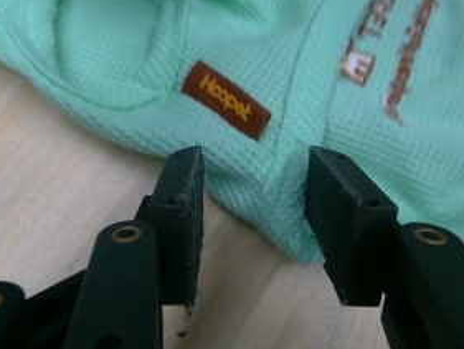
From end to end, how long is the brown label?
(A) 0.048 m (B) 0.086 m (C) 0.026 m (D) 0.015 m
C
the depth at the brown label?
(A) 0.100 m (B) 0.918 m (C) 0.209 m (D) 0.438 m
A
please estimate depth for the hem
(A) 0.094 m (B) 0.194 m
A
